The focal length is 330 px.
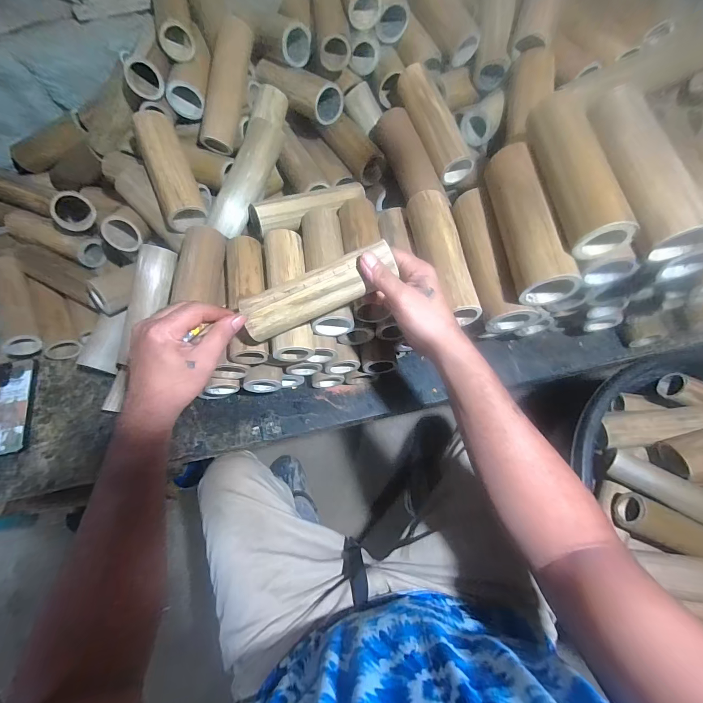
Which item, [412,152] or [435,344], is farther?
[412,152]

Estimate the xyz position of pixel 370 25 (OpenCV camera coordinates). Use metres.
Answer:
(0.029, -0.478, 0.489)

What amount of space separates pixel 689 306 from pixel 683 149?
0.235 m

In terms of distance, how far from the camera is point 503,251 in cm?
37.4

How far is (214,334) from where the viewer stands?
1.099 ft

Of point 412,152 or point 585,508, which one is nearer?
point 585,508

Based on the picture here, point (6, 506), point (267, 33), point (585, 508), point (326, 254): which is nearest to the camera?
point (585, 508)

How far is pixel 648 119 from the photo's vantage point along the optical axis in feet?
1.018

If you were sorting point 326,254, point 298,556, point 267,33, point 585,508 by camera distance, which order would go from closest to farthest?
1. point 585,508
2. point 326,254
3. point 298,556
4. point 267,33

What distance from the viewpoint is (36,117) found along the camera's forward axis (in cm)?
71.3

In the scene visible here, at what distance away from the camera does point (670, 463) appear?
51.6 cm

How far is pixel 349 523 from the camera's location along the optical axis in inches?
37.66

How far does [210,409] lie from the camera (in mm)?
565

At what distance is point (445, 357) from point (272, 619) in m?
0.430

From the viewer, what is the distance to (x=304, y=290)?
1.167 ft

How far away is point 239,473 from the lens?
22.14 inches

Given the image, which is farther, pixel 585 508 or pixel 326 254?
pixel 326 254

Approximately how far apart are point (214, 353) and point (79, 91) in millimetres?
793

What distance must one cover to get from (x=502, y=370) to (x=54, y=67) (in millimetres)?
1062

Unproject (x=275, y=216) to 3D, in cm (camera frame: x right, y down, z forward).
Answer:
(-10.9, -19.3, 47.7)

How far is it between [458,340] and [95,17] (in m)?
0.907

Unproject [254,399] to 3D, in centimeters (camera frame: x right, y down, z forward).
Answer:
(-16.5, 8.1, 56.5)
